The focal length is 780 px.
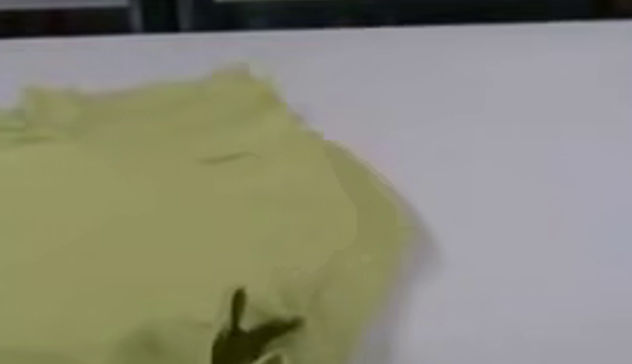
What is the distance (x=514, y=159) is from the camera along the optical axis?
428 millimetres

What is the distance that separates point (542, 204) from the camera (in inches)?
15.15

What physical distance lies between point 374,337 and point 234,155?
0.531 ft

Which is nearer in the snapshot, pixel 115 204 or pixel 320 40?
pixel 115 204

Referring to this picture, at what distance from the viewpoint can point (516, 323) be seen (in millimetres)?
303

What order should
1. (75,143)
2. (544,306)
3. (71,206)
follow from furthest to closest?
(75,143), (71,206), (544,306)

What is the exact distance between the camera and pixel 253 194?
1.274ft

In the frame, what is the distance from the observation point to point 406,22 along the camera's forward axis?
4.273 ft

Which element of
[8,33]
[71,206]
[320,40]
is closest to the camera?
[71,206]

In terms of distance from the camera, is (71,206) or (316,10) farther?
(316,10)

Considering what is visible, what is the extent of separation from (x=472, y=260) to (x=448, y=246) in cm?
1.4

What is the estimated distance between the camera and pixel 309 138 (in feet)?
1.414

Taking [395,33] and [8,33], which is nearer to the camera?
[395,33]

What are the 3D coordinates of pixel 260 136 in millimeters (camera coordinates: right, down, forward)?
(-32, -25, 439)

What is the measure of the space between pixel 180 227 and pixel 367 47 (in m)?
0.268

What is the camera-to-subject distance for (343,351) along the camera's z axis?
11.21 inches

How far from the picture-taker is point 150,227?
14.27 inches

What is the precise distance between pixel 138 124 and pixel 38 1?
71.1 cm

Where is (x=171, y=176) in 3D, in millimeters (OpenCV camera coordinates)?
(-77, -3, 407)

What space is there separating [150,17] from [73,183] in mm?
655

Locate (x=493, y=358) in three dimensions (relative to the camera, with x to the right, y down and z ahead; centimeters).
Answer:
(6.5, 6.5, 28.6)

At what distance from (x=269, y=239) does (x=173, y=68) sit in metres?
0.236

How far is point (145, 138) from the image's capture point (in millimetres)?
443
